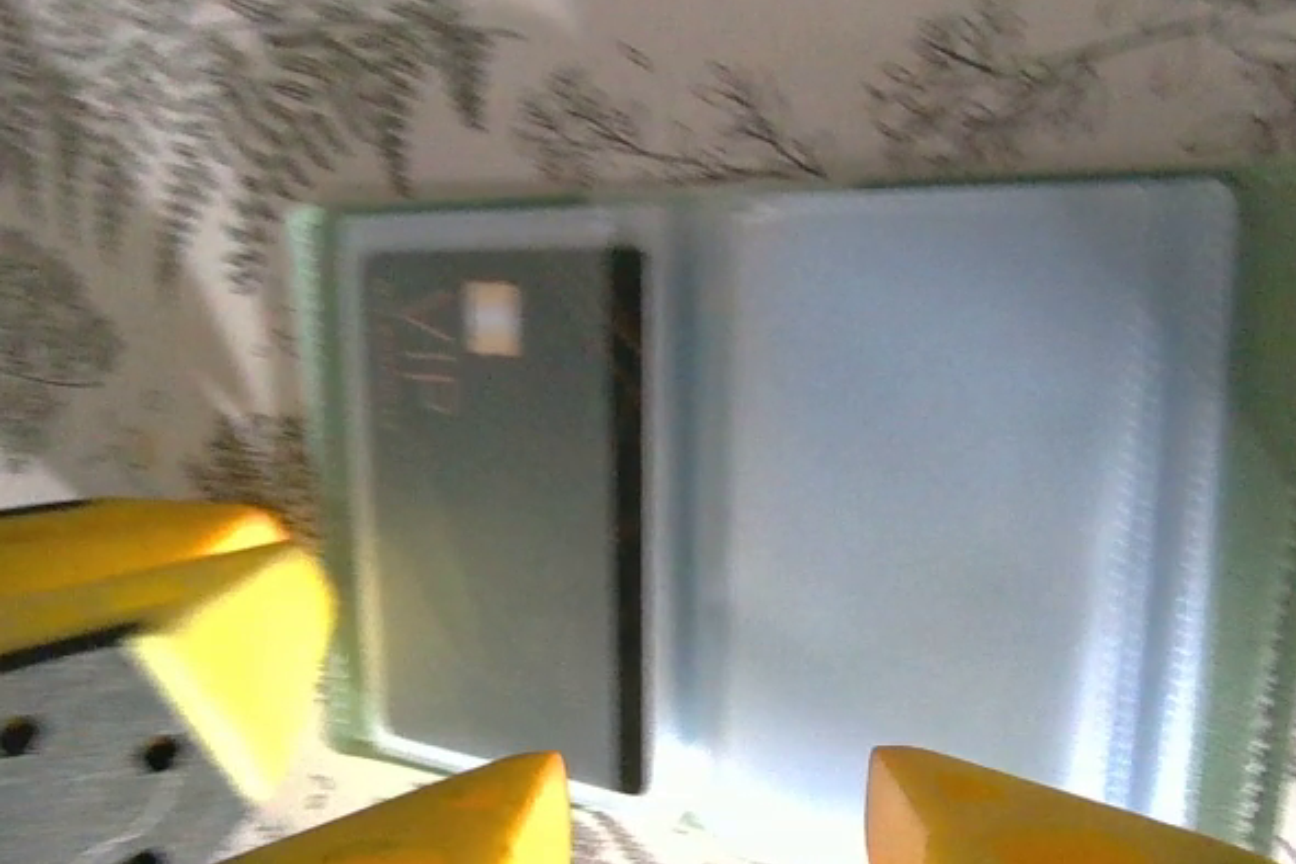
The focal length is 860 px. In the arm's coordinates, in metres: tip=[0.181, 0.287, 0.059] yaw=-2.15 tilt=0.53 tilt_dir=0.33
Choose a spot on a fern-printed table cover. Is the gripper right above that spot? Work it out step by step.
Fern-printed table cover: pixel (198, 86)
Where the gripper would land: (832, 666)
Gap right in the image ≈ -0.124 m
Gap up in the image ≈ 0.103 m
Image right, in the arm's axes = (cos(yaw), sin(yaw)) = (cos(-2.15), sin(-2.15)) = (-0.547, -0.837)
Image up, in the arm's axes = (-sin(yaw), cos(yaw)) = (0.837, -0.547)
Move = gap right × image right + gap up × image up = -0.124 × (-0.547, -0.837) + 0.103 × (0.837, -0.547) = (0.154, 0.047) m
New position = tip + move = (0.181, 0.287) + (0.154, 0.047) = (0.335, 0.334) m
Length of the move = √(0.154² + 0.047²) = 0.161 m
Lined up (within 0.02 m)? 0.161 ≥ 0.02, so no
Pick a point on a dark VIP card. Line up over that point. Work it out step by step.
Dark VIP card: pixel (505, 354)
Where the gripper would land: (832, 666)
Gap right in the image ≈ -0.056 m
Gap up in the image ≈ 0.049 m
Image right, in the arm's axes = (cos(yaw), sin(yaw)) = (cos(-2.15), sin(-2.15)) = (-0.547, -0.837)
Image up, in the arm's axes = (-sin(yaw), cos(yaw)) = (0.837, -0.547)
Move = gap right × image right + gap up × image up = -0.056 × (-0.547, -0.837) + 0.049 × (0.837, -0.547) = (0.072, 0.020) m
New position = tip + move = (0.181, 0.287) + (0.072, 0.020) = (0.253, 0.307) m
Length of the move = √(0.072² + 0.020²) = 0.075 m
Lined up before the move (within 0.02 m)? 0.075 ≥ 0.02, so no
